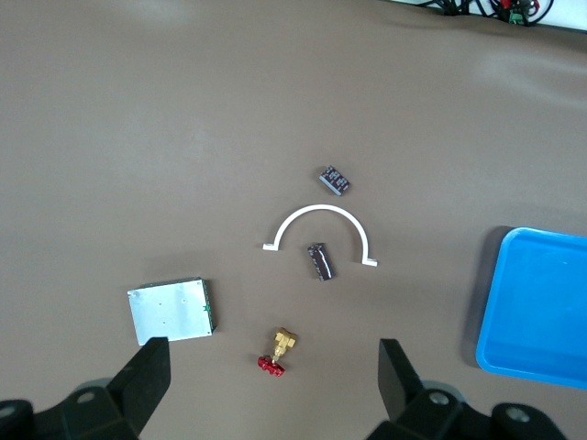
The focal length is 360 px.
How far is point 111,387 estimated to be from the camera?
117 millimetres

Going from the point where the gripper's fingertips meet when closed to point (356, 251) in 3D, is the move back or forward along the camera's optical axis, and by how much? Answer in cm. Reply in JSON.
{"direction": "forward", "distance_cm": 46.9}

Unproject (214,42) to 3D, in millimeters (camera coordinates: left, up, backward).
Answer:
(140, 310, -603)

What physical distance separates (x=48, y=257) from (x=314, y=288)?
1.572 ft

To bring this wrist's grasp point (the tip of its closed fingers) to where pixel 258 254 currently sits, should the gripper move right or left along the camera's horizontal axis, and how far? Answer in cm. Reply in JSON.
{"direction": "left", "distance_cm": 5.8}

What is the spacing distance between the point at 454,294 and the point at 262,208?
37.8 cm

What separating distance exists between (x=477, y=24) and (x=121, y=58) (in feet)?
2.008

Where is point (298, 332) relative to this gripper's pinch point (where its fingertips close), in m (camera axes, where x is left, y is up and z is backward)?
(-0.014, -0.134, -0.480)

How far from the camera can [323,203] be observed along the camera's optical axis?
627mm

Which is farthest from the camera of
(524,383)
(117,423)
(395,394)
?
(524,383)

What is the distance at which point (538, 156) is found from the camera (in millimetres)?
620

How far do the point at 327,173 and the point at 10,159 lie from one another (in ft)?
1.817

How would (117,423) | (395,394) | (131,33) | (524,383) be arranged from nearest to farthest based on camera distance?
(117,423) → (395,394) → (131,33) → (524,383)

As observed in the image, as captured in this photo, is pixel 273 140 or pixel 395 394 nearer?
pixel 395 394

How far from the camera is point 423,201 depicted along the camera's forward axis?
0.626m

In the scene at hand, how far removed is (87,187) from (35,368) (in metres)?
0.350

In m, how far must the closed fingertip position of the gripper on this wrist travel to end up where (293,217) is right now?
0.456

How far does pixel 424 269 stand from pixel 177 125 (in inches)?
19.84

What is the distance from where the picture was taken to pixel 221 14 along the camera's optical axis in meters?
0.599

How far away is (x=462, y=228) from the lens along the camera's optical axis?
630 millimetres

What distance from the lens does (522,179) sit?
62.3 centimetres

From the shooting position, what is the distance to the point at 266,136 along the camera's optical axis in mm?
616

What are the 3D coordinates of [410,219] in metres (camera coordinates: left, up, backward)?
(-0.202, 0.008, -0.628)

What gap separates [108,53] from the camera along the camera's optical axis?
23.76 inches

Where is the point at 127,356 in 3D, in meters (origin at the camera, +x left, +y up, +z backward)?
(0.308, -0.242, -0.646)

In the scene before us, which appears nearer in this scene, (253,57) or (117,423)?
(117,423)

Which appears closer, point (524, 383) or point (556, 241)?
point (556, 241)
